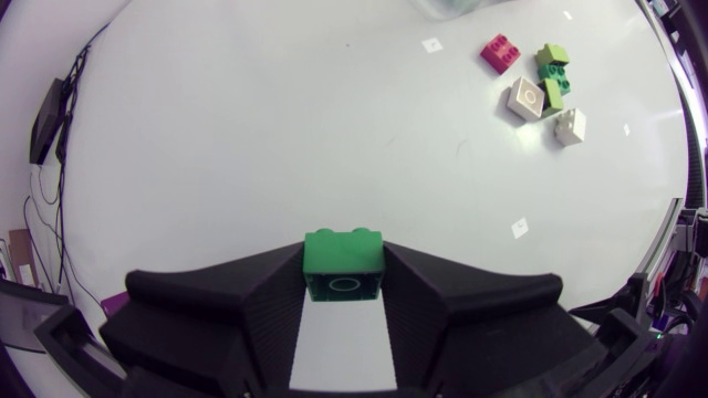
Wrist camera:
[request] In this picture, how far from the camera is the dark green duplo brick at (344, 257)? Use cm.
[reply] Roughly 9.3 centimeters.
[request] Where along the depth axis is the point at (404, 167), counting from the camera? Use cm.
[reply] Roughly 20.9 centimeters.
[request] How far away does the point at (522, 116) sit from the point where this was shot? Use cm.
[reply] Roughly 19.6 centimeters.
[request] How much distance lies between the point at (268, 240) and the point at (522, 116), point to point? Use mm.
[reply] Roughly 272 millimeters.
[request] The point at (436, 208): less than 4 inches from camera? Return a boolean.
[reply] False
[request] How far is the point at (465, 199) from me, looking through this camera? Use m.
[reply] Roughly 0.202 meters.
